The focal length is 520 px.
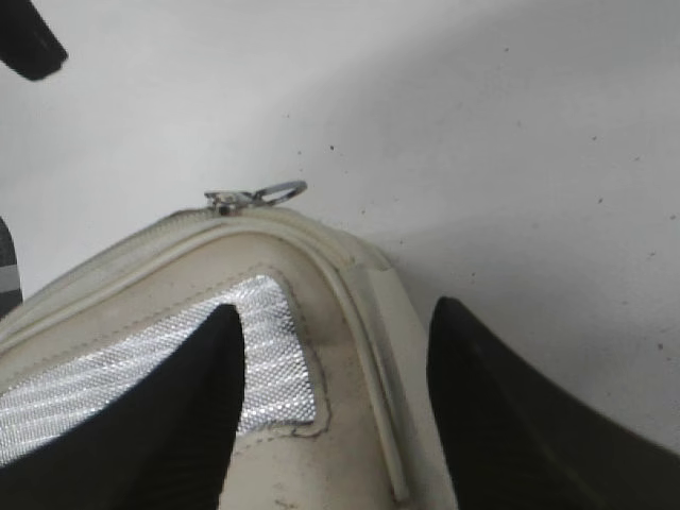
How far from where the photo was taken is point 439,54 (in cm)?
26.5

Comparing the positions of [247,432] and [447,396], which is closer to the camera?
[447,396]

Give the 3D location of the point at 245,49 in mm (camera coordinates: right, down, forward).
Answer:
(-55, -106, 297)

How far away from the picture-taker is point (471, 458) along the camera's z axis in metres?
0.09

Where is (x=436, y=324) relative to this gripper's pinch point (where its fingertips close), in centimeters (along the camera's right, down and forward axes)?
(2.1, -0.7, -1.1)

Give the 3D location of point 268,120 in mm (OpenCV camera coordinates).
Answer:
(-41, -64, 289)

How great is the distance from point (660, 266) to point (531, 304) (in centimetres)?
5.6

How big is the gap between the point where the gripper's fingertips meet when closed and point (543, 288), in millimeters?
152

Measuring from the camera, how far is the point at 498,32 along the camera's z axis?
0.26 meters

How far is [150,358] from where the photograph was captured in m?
0.16

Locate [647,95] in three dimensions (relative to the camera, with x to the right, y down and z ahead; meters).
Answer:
(0.138, -0.063, 0.237)

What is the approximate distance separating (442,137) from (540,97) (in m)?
0.05

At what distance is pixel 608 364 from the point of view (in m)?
0.23

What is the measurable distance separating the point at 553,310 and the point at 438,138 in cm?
9.8

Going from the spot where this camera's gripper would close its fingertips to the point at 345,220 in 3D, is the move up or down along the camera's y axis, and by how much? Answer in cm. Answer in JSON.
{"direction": "up", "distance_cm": 3.3}

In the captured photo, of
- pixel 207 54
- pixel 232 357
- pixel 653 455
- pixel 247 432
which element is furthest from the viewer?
pixel 207 54

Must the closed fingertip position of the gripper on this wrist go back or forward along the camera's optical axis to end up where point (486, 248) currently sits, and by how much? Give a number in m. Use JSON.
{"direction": "forward", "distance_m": 0.128}

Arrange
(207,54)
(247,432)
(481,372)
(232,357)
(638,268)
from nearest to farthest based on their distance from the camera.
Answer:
(481,372)
(232,357)
(247,432)
(638,268)
(207,54)

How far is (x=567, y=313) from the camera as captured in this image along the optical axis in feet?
0.78

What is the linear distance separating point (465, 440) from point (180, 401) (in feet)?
0.17

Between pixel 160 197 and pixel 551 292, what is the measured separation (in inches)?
8.56

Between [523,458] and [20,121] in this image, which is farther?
[20,121]

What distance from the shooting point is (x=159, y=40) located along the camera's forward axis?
12.35 inches

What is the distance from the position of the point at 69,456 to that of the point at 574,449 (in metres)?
0.06

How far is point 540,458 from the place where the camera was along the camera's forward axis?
6.4 cm

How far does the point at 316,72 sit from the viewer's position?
0.28 metres

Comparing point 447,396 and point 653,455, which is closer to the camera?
point 653,455
